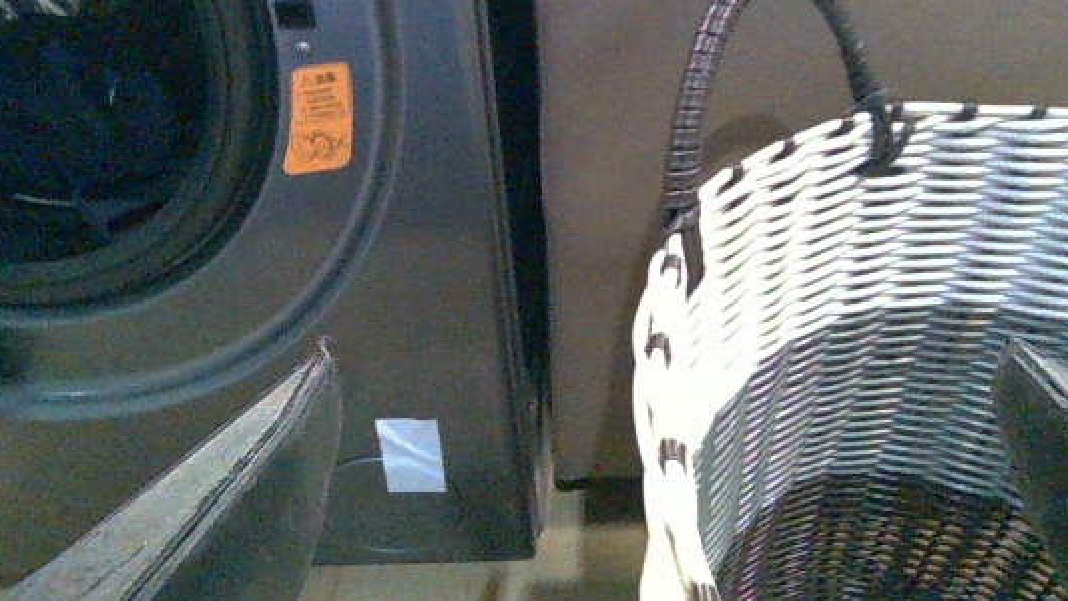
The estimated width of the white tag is 1.6 inches.
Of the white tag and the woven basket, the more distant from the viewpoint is the white tag.
